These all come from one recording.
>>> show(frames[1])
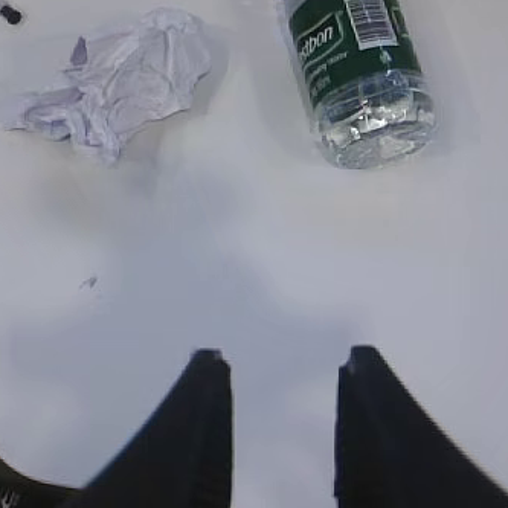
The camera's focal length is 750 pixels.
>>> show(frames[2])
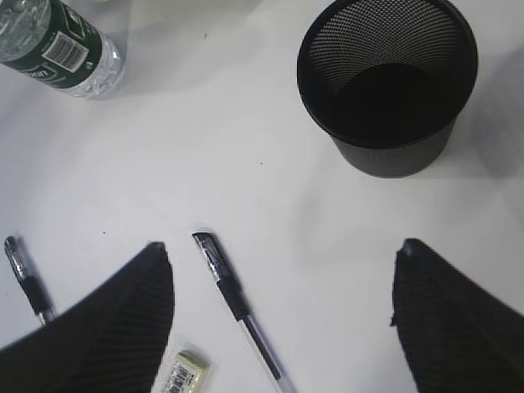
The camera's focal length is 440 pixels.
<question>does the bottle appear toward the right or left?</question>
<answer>Left</answer>
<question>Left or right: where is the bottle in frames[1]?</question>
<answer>Right</answer>
